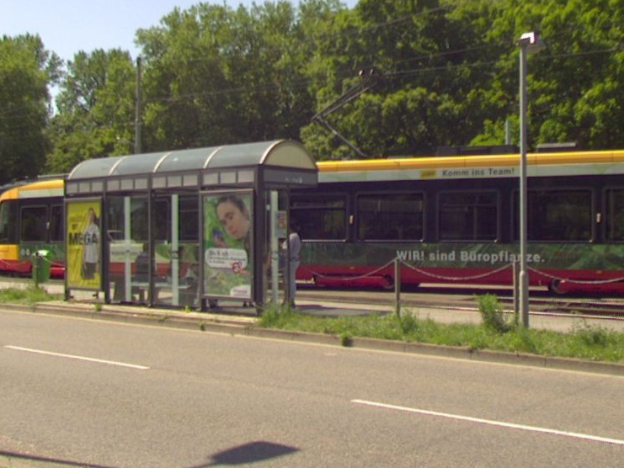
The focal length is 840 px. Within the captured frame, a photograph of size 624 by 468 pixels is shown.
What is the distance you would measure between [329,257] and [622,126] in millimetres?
22208

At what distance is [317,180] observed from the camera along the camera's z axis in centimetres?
1542

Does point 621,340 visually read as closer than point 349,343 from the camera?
Yes

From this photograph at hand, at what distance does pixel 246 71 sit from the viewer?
77172 millimetres

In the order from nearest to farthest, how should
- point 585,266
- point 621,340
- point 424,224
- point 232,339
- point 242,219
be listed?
1. point 621,340
2. point 232,339
3. point 242,219
4. point 585,266
5. point 424,224

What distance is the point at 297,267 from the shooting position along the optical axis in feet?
51.1

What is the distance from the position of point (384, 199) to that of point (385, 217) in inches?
19.5

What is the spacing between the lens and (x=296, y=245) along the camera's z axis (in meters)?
15.5

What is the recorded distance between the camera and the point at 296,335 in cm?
1280

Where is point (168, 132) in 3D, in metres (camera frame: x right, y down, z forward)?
(-13.09, -8.99, 76.22)

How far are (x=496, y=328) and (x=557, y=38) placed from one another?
2995cm

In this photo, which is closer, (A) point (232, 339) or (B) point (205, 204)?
(A) point (232, 339)

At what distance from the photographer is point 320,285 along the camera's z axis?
21959 mm

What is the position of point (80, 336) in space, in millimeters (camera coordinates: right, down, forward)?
(-3684, 1580, 13239)

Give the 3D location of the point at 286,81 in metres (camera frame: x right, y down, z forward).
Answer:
(-2.30, -13.15, 74.04)

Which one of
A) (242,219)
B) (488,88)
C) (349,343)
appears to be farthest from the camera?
(488,88)

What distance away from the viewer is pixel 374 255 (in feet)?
69.8

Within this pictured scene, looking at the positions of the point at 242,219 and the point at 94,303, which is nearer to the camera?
the point at 242,219

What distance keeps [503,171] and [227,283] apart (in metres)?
8.44

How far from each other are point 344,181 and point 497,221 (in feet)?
13.2

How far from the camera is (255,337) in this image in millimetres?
13267

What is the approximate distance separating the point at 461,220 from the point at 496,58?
24.4 metres

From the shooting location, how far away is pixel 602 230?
62.7 ft
